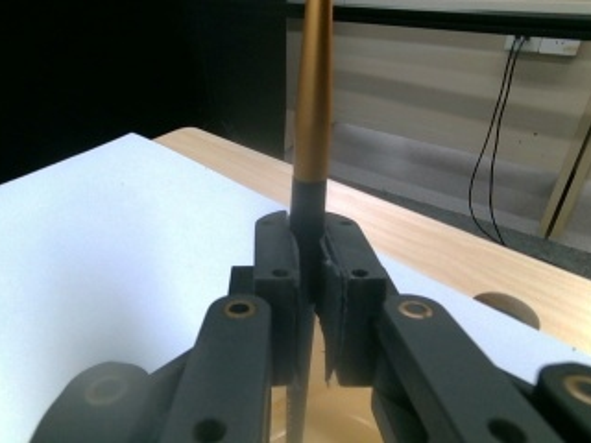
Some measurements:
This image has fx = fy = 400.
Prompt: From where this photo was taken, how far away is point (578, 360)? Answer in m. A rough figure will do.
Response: 0.27 m.

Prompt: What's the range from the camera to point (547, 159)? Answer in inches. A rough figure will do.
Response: 50 in.

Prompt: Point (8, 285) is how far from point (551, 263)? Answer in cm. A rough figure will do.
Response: 146 cm.

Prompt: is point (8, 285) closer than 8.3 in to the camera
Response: No.

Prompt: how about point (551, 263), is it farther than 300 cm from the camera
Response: No.

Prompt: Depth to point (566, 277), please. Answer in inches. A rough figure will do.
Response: 14 in.

